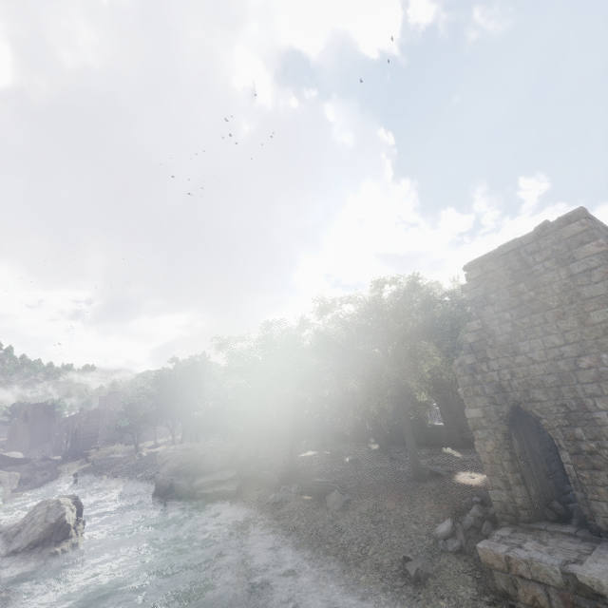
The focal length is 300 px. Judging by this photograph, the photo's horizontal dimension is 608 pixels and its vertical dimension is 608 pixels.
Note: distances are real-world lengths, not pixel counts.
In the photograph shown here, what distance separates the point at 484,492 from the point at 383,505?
479cm

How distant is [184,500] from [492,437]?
71.6 ft

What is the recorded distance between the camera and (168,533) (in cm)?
1917

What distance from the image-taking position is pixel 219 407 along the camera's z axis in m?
30.7

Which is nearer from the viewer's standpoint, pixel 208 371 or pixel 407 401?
pixel 407 401

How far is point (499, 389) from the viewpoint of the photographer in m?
11.6

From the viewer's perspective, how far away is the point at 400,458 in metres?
23.7

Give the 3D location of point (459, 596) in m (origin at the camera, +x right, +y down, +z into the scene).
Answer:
(4.84, 9.10, 9.47)

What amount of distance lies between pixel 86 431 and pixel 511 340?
211 feet

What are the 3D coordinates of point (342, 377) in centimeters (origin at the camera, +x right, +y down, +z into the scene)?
(224, 430, 1773)

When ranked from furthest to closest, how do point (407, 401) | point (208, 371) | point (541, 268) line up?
point (208, 371) > point (407, 401) > point (541, 268)

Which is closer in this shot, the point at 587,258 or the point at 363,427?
the point at 587,258

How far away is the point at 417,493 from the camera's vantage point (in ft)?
51.5

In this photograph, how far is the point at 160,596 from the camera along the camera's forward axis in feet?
43.1

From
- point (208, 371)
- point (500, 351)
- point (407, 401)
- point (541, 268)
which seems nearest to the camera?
point (541, 268)

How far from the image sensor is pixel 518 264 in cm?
1139

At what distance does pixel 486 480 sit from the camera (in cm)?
1169

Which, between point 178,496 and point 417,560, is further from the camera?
point 178,496

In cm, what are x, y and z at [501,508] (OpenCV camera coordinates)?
(729, 758, 1125)

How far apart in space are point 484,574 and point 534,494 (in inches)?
126

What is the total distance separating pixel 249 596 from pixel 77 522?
1269 centimetres

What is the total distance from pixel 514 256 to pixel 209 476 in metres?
25.8

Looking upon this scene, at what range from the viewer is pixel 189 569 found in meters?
14.7
